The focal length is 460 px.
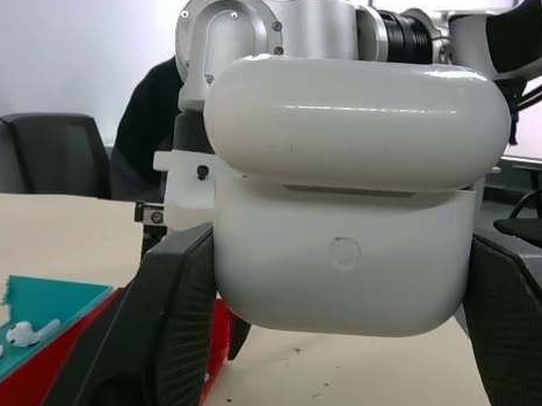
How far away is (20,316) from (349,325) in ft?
1.153

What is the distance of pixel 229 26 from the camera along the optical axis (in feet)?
0.814

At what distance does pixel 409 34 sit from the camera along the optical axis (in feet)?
1.039

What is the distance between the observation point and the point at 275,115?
0.077 metres

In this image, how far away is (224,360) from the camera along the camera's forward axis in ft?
1.158

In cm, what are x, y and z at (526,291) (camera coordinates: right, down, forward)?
(3.9, 1.4, 6.7)

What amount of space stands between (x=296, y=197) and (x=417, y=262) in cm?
2.5

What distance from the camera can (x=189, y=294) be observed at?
0.249 feet

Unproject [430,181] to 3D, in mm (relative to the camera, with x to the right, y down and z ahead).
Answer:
(27, -4, 76)

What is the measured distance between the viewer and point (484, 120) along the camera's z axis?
0.073 m

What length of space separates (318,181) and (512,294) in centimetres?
3.7

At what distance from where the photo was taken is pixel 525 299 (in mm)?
67

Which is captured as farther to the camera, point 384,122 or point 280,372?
point 280,372

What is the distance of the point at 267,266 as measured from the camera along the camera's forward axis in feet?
0.282

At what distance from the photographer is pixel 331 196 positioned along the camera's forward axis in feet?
0.274

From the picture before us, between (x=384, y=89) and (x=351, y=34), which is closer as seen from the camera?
(x=384, y=89)

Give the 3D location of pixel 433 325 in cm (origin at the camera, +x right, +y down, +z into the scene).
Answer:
(3.1, 2.4, 8.6)

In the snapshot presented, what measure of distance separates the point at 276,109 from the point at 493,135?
36mm
